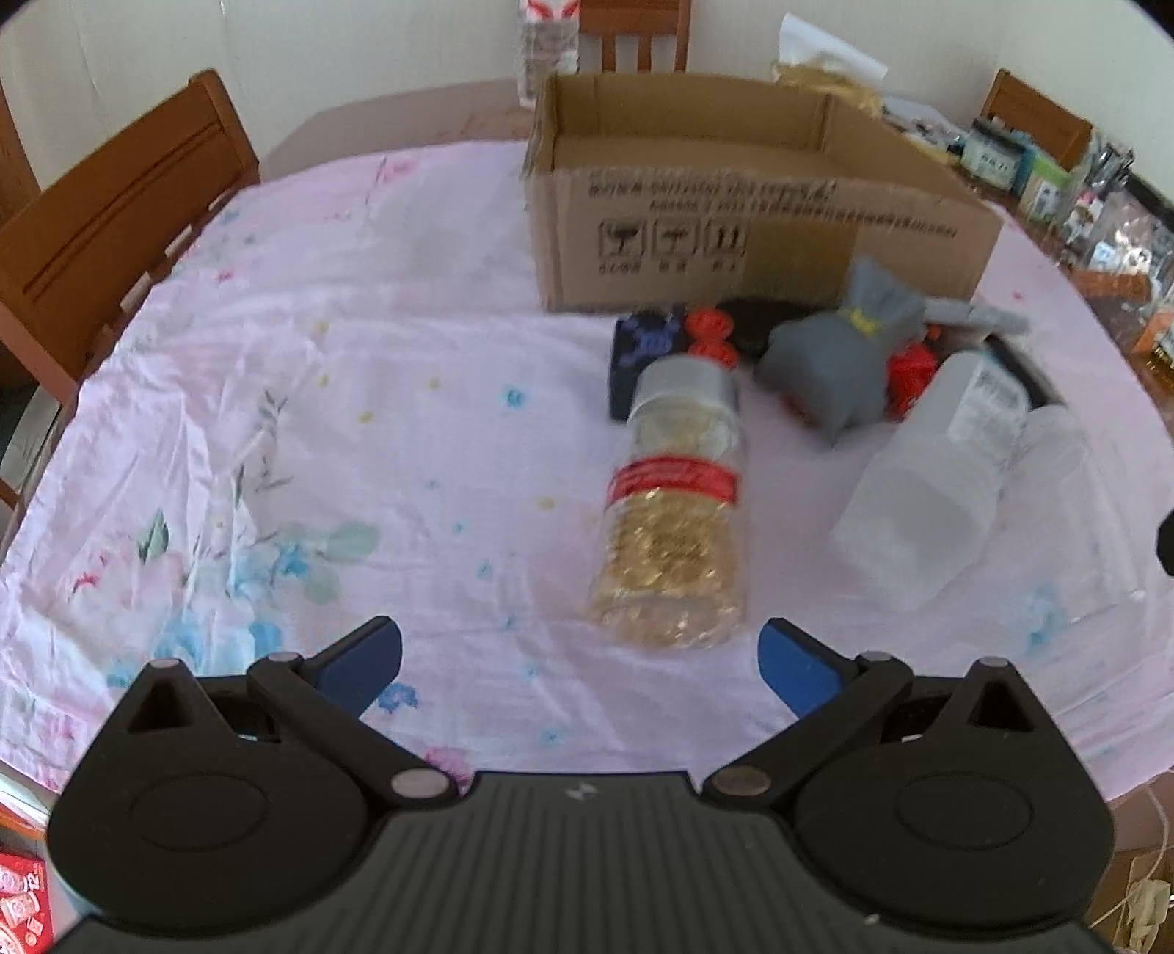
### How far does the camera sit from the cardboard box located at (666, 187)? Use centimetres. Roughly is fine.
about 20 centimeters

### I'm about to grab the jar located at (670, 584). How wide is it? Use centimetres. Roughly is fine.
about 4 centimeters

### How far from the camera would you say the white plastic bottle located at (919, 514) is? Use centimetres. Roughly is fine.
about 14 centimeters

